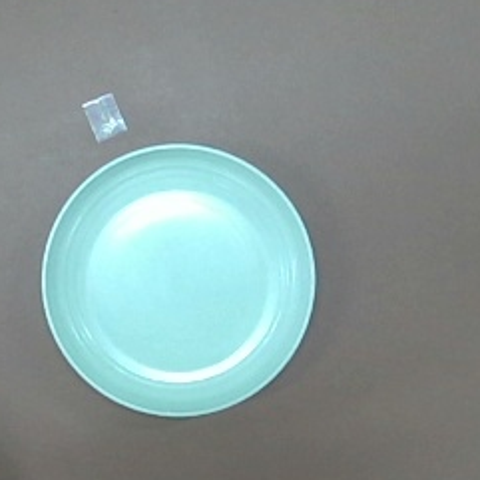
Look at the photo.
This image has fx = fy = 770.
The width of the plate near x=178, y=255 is 19.6 cm.
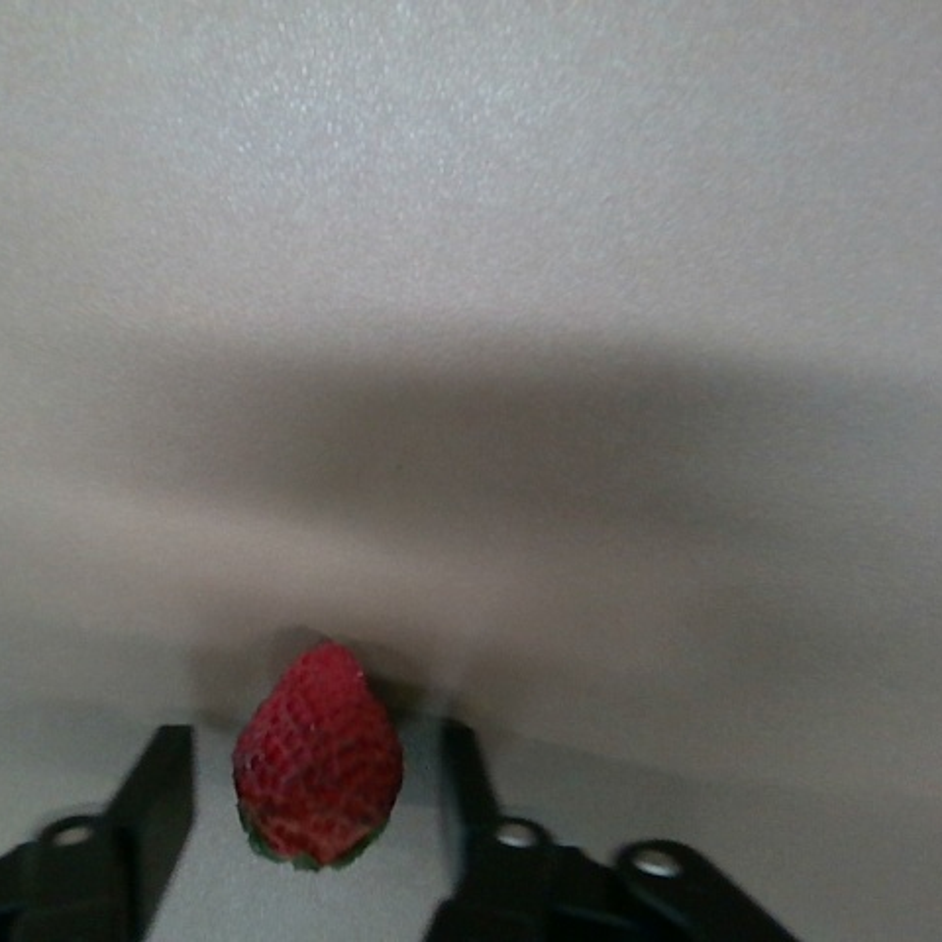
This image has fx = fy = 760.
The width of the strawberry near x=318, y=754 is 2.9 cm.
